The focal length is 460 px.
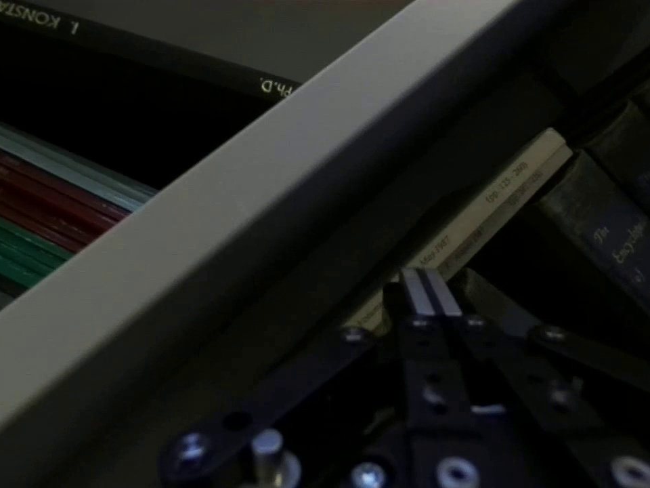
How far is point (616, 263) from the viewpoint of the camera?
0.234 meters

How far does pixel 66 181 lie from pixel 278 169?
0.535 feet

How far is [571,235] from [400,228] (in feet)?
0.777

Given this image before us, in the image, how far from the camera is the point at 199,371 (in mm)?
412

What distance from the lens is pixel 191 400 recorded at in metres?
0.406

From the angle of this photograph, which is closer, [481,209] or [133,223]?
[133,223]

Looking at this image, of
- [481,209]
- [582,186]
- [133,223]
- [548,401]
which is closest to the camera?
[548,401]

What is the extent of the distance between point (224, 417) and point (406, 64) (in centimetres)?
12.4

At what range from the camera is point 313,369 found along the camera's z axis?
10.6 centimetres

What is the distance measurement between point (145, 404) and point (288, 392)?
351 millimetres

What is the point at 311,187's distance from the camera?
157mm

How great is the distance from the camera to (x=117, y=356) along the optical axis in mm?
144

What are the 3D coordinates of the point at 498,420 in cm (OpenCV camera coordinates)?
(3.5, 3.5, 9.2)

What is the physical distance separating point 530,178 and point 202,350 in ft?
1.024

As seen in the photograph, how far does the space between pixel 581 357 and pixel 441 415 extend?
0.048 meters

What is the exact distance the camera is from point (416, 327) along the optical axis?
0.394ft

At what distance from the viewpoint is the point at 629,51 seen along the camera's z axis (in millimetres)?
414

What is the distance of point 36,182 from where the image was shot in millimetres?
246

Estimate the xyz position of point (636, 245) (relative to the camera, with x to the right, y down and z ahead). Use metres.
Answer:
(0.164, 0.001, 0.241)

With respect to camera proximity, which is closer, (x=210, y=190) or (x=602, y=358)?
(x=602, y=358)

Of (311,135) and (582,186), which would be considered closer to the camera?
(311,135)

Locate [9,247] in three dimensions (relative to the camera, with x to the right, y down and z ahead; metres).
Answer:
(-0.168, 0.002, 0.250)

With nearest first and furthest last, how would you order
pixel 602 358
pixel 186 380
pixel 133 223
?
pixel 602 358
pixel 133 223
pixel 186 380
